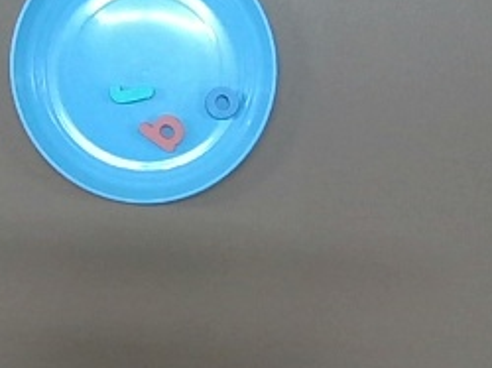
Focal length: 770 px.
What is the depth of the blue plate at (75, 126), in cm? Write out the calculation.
Real size ≈ 20.0 cm
Opposite edges: (8, 69), (278, 69)
Size in pixels = 278 - 8 = 270 px
Depth = focal length × real size / size in pixels = 770 × 20.0 / 270 = 57.0 cm
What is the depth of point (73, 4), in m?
0.568
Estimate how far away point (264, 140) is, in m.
0.600
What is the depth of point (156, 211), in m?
0.609
